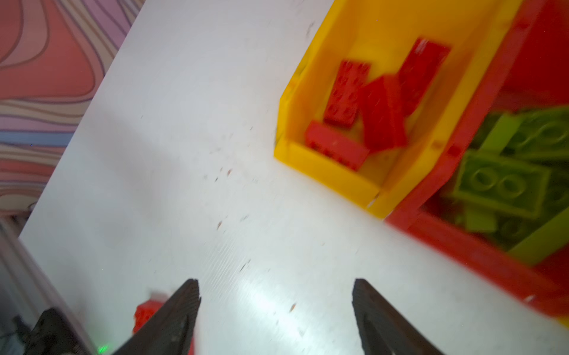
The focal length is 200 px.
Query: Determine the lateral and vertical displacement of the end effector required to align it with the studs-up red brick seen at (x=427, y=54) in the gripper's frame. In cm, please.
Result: Right 15.2 cm; up 9.9 cm
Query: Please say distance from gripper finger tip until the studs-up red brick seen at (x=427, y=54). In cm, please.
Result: 24.2 cm
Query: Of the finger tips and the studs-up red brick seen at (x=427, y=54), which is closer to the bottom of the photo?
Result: The finger tips
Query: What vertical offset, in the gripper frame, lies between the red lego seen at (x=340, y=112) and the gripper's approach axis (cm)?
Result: Up 4.9 cm
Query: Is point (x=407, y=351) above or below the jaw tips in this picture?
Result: Below
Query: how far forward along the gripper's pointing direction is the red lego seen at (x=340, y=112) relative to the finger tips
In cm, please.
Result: 15.5 cm
